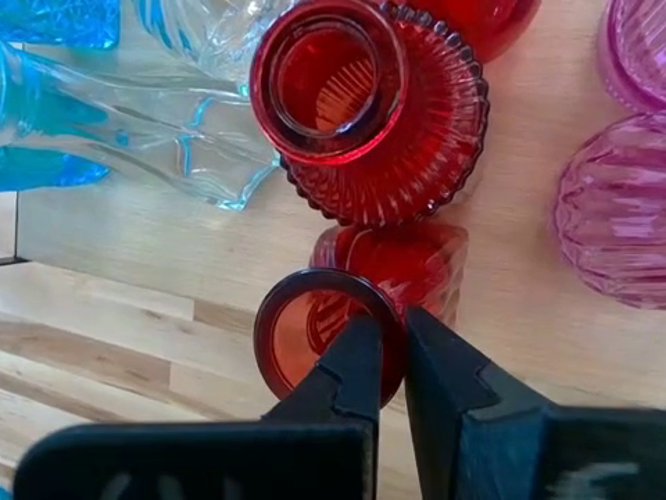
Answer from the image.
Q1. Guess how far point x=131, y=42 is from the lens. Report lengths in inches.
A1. The depth is 9.4 inches.

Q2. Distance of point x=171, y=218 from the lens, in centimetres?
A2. Approximately 24.2 centimetres.

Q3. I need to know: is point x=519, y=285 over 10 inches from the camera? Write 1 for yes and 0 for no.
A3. 0

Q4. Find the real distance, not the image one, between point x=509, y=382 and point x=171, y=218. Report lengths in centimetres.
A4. 21.1 centimetres

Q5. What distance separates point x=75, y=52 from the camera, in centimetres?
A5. 23.1 centimetres from the camera.

